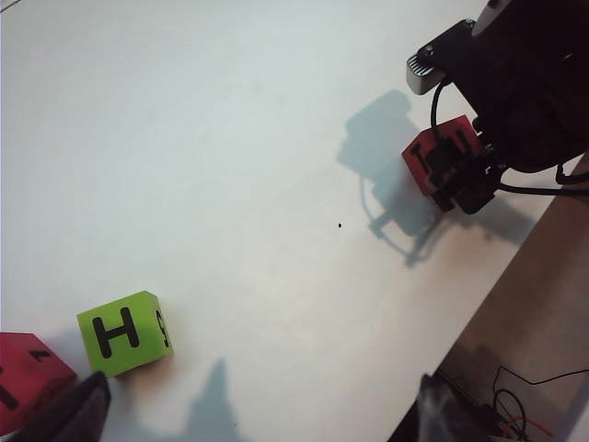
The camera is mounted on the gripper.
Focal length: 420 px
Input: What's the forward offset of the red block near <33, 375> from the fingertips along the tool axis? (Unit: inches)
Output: 5.4
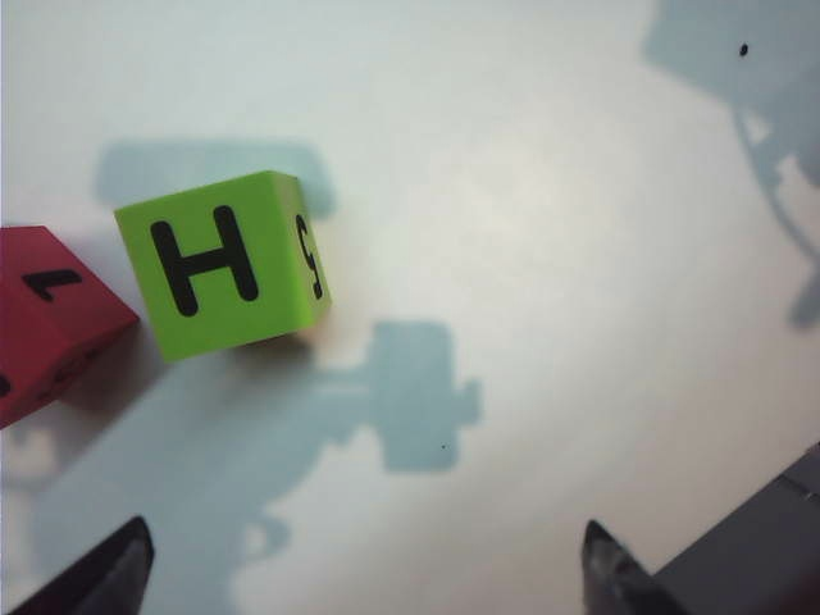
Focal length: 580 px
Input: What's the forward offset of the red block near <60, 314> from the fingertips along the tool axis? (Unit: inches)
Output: 4.1
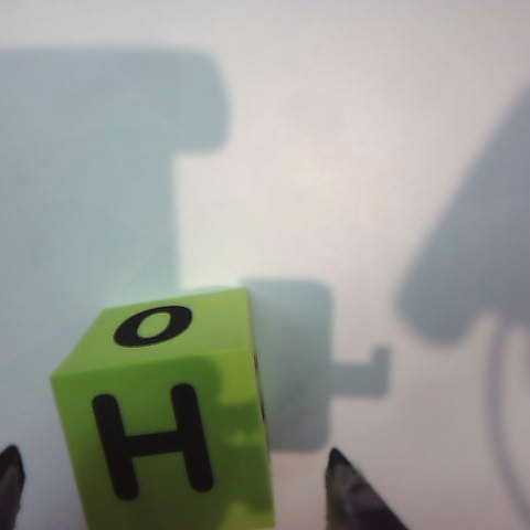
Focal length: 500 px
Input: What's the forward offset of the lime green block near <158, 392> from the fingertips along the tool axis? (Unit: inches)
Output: 1.0
